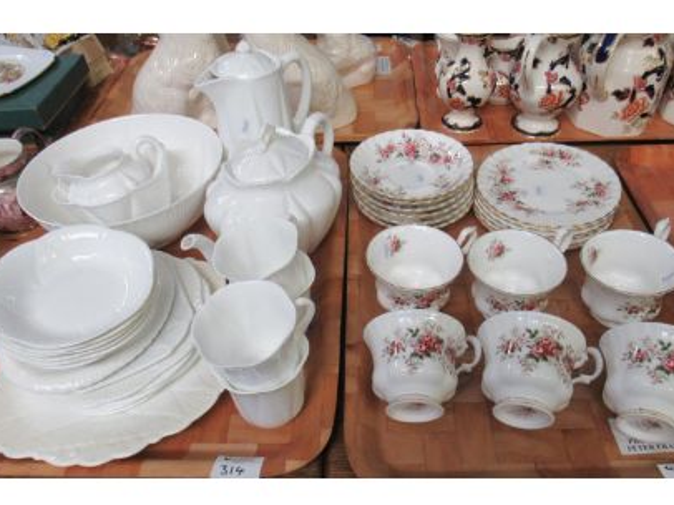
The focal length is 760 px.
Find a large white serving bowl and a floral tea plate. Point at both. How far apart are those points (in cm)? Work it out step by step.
Large white serving bowl: pixel (120, 133), depth ≈ 95.0 cm
Floral tea plate: pixel (548, 185), depth ≈ 95.0 cm
Difference in the image plane ≈ 54.0 cm
Depth difference = 95.0 - 95.0 = 0.0 cm
Total distance = √(difference in the image plane² + depth difference²) = √(54.0² + 0.0²) = 54.0 cm
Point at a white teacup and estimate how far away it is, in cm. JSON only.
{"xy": [659, 379], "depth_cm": 70.0}
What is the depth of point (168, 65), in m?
0.990
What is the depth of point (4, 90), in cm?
102.9
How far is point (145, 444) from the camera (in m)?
0.682
